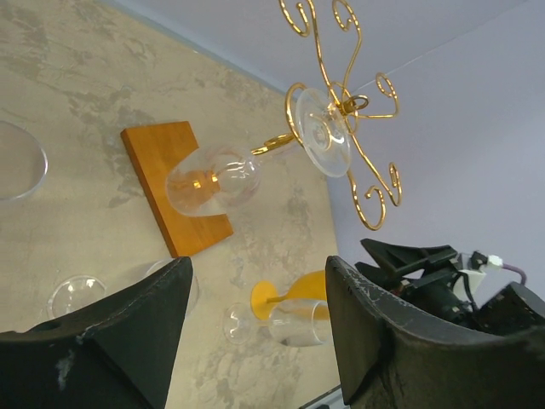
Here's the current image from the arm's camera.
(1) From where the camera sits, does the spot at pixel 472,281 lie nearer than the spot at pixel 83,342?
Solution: no
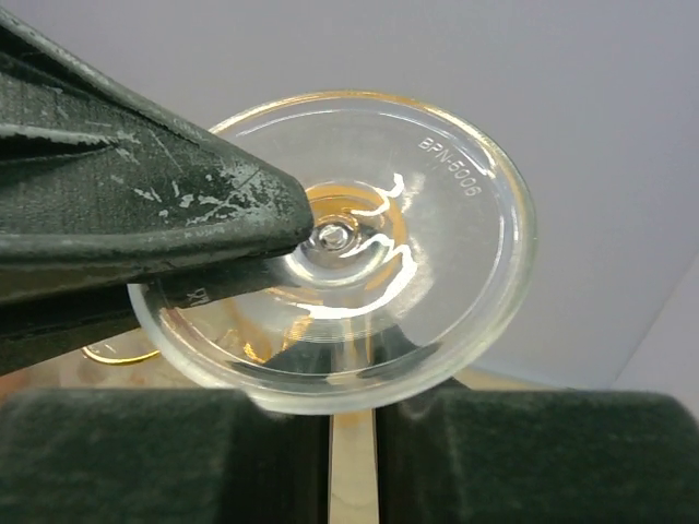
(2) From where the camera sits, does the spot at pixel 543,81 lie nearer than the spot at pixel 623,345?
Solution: yes
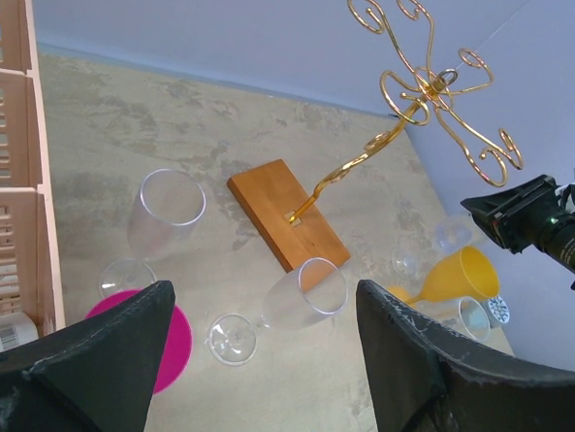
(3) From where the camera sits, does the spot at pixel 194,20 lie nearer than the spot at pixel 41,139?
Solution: no
